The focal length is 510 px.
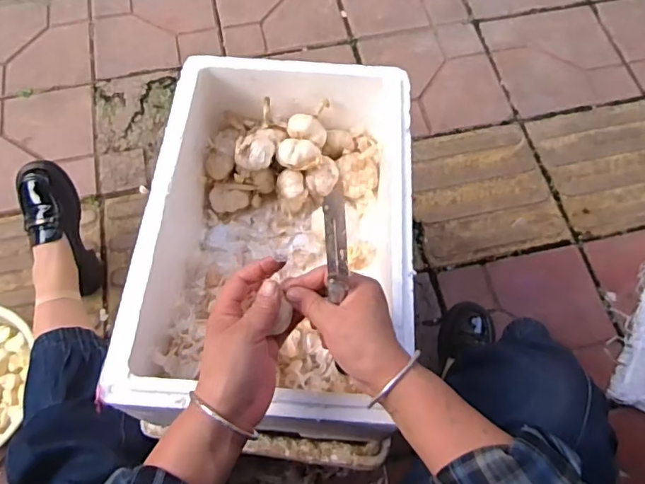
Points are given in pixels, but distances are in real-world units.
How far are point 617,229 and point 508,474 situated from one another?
32.99 inches

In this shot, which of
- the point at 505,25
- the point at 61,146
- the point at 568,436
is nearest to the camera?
the point at 568,436

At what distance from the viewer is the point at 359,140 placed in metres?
0.732

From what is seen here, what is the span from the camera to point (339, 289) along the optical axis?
0.428 metres

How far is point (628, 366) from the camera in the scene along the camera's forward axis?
35.70 inches

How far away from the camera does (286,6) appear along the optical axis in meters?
1.265

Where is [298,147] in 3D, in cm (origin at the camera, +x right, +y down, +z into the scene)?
(-3.1, -12.4, 66.6)

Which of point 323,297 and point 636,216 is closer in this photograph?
point 323,297

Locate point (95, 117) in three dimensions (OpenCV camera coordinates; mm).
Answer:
(-509, -279, 1136)

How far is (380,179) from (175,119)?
0.947ft

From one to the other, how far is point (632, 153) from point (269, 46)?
85.0 cm

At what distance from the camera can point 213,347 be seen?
39.2cm

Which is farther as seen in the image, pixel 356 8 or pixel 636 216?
pixel 356 8

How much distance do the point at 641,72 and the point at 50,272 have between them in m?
1.334

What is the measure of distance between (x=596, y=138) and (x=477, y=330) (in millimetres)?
546

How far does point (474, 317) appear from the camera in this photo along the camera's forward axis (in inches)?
35.53

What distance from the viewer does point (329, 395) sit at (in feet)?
1.554

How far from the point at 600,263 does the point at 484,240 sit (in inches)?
8.91

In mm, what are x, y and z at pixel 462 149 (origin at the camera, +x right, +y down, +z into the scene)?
(305, -200, 1101)

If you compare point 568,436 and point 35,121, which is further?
point 35,121

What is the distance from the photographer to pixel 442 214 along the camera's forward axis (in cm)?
103.4

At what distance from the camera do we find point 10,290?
3.231ft

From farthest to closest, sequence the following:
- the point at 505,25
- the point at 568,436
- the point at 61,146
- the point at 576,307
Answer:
the point at 505,25, the point at 61,146, the point at 576,307, the point at 568,436
